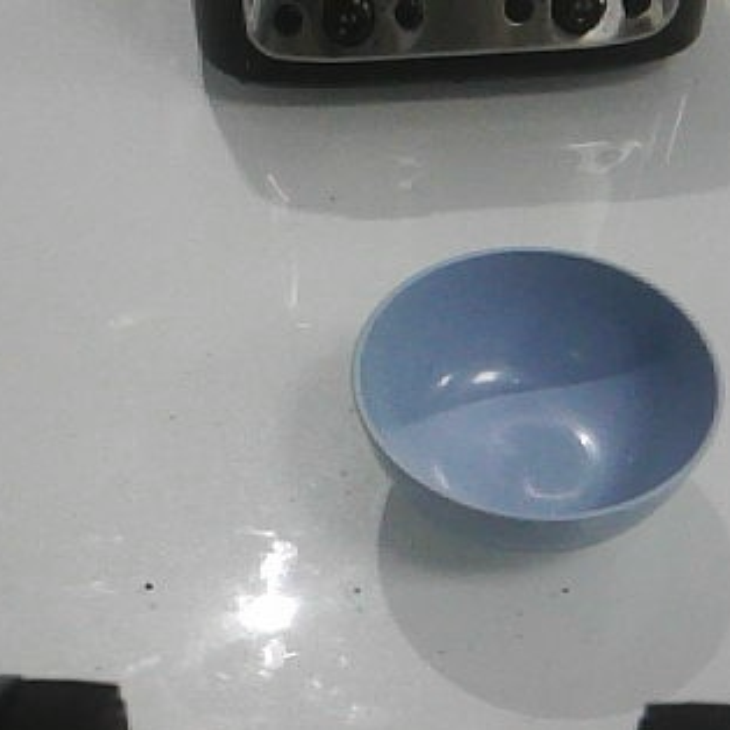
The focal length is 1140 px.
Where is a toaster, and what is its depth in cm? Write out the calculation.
Location: (261, 40)
Edges: (201, 41), (689, 41)
Apparent size = 689 - 201 = 488 px
Actual size: about 25.5 cm
Distance from the camera = focal length * actual size / apparent size = 1140 * 25.5 / 488 = 59.6 cm
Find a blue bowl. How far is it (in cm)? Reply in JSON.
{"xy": [535, 384], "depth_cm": 47.8}
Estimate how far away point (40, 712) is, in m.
0.106
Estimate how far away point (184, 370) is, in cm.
49.5
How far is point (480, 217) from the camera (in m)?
0.554
